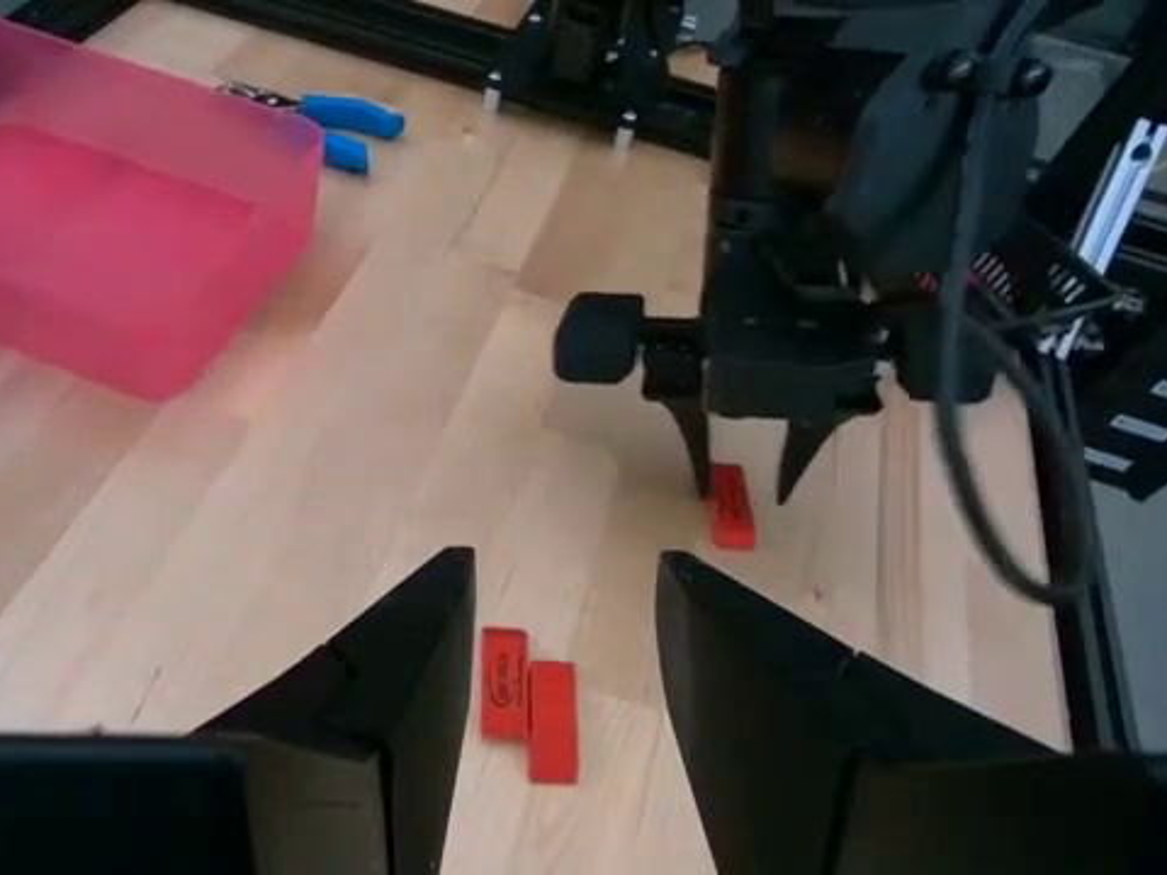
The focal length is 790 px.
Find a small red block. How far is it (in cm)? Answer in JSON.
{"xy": [555, 684], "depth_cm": 34.1}
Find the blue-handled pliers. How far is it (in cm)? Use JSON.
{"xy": [344, 113], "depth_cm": 56.1}
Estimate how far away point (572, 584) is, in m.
0.377
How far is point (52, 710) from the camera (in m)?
0.313
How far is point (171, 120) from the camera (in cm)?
49.1
